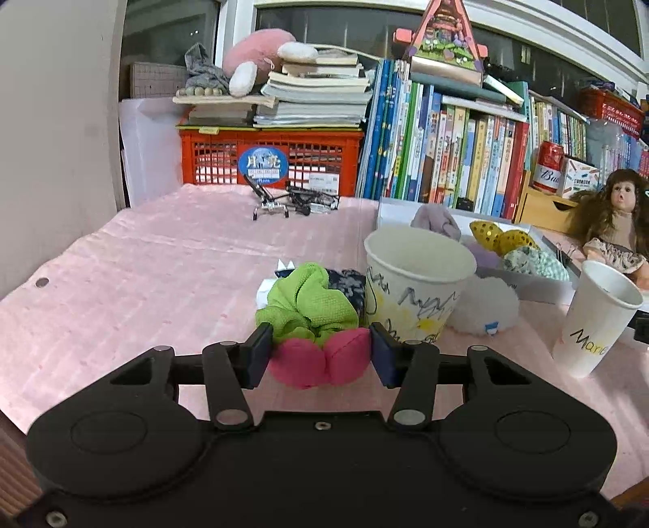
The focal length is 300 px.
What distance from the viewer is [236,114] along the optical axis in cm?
54.6

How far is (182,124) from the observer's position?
21.38 inches

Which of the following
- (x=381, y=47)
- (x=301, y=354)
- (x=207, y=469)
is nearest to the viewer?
(x=207, y=469)

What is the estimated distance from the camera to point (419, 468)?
44mm

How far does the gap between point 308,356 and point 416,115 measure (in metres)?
0.562

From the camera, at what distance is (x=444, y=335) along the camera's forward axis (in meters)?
0.246

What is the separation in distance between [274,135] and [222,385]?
54.8cm

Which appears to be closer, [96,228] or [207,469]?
[207,469]

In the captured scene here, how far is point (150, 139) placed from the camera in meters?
0.483

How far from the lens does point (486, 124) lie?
1.780ft

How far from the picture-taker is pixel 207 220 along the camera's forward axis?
1.451 ft

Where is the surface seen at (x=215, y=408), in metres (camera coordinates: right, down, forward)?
(-0.025, 0.036, 0.062)

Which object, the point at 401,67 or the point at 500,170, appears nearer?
the point at 401,67

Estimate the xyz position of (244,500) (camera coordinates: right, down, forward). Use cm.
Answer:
(-1.3, 4.0, 3.6)

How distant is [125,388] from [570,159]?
0.800 meters

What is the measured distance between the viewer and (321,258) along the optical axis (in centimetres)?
35.9

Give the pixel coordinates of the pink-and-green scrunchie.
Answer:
(314,325)

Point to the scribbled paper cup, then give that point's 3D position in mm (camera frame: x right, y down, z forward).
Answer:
(414,280), at (51, 14, 165)

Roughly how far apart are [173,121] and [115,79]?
0.627ft
